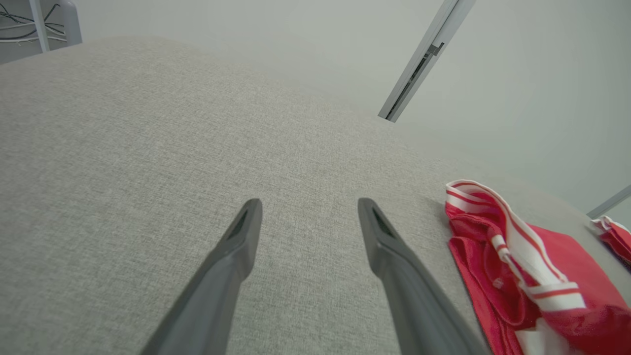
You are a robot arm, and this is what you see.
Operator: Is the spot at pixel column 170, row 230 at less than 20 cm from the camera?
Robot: Yes.
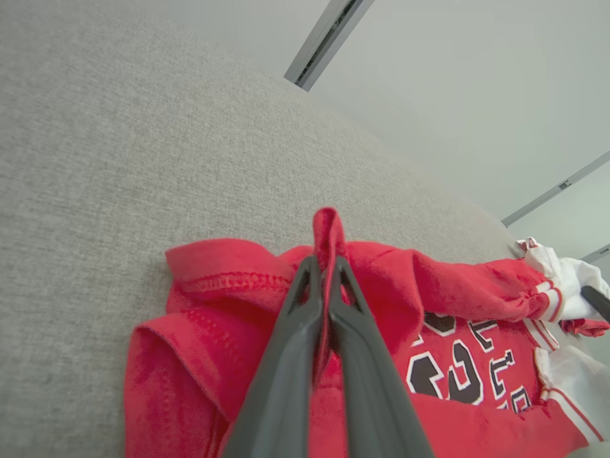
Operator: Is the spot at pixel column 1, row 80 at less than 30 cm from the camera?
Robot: Yes.
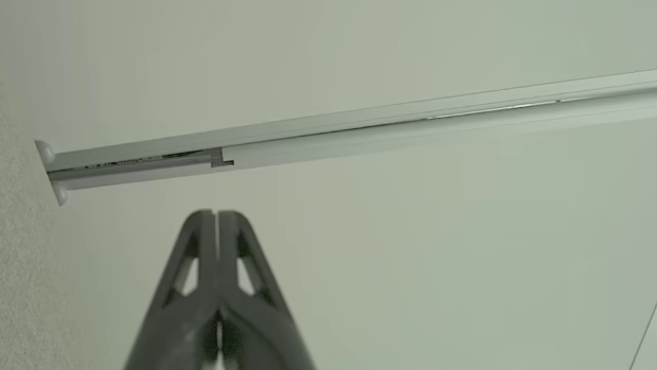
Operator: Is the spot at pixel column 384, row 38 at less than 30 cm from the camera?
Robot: No.
